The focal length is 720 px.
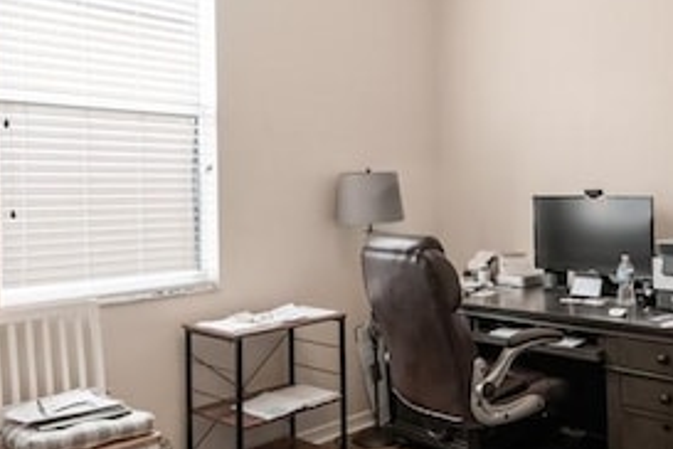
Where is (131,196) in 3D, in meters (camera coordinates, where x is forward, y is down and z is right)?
(3.00, -0.12, -0.81)

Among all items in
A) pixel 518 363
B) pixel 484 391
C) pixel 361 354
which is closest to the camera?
pixel 484 391

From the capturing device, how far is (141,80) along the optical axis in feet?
9.86

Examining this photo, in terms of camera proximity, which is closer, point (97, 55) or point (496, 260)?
point (97, 55)

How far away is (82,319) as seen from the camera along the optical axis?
9.09 feet

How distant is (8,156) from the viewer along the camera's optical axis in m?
2.68

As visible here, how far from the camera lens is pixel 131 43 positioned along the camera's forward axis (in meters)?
2.98

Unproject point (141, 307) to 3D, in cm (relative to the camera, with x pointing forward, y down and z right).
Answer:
(297, 32, -76)

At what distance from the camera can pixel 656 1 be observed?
121 inches

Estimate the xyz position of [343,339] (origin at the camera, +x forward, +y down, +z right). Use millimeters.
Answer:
(3344, 524, 47)

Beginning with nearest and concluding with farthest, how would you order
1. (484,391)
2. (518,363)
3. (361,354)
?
(484,391), (518,363), (361,354)

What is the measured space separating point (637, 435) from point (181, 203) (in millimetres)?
2039

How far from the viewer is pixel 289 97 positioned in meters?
3.39

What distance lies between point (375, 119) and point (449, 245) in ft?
2.82

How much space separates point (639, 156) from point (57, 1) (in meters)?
2.52

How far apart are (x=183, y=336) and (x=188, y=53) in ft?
3.93

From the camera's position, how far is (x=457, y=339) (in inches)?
96.2

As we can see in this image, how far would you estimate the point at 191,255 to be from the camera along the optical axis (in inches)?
126

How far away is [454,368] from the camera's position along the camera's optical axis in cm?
247

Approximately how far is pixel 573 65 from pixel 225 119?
1691 millimetres

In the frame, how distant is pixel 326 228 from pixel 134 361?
3.62 feet

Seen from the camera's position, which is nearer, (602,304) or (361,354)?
(602,304)

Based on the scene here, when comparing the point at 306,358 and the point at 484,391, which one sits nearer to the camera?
the point at 484,391
